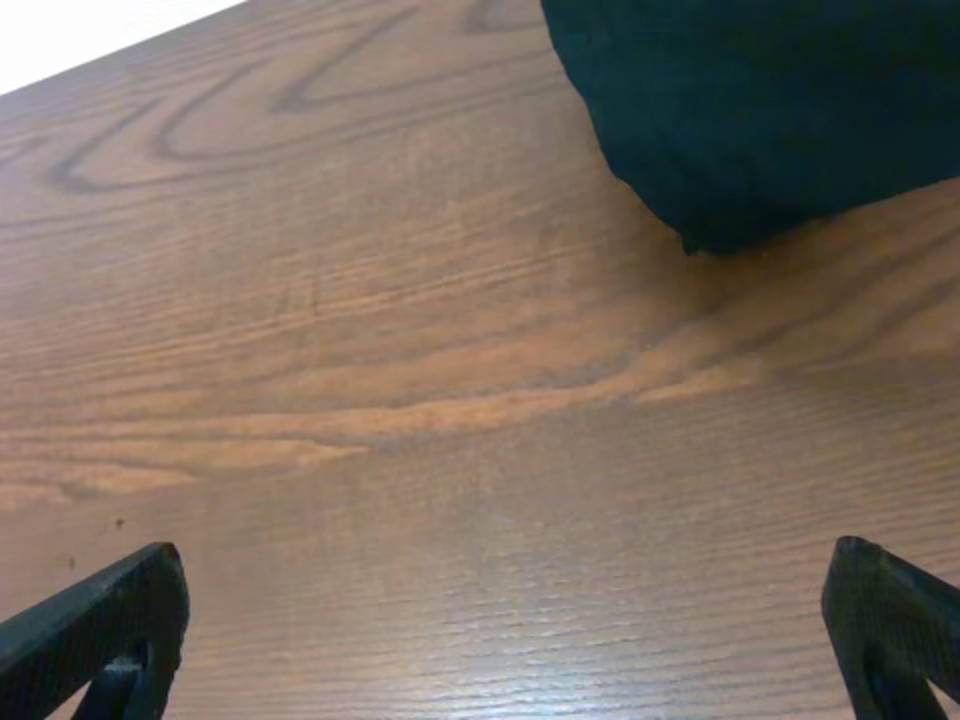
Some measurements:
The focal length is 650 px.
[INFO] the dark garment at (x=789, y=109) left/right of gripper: right
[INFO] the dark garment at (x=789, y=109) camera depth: 29.1 cm
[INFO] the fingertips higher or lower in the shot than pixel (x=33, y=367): lower
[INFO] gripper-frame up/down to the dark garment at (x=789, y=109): up: 5.2 cm
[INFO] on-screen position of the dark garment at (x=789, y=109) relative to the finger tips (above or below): above
